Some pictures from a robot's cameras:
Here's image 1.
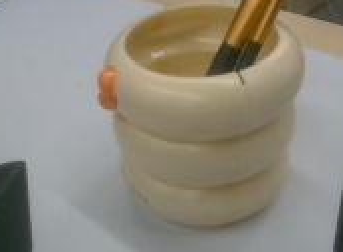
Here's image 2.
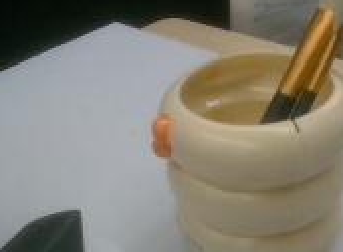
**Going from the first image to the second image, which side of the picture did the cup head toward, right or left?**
right

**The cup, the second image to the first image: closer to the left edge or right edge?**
left edge

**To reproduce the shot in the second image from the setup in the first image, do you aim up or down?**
up

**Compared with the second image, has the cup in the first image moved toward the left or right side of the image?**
left

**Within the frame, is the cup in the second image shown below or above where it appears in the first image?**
below

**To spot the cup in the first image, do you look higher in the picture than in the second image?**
yes

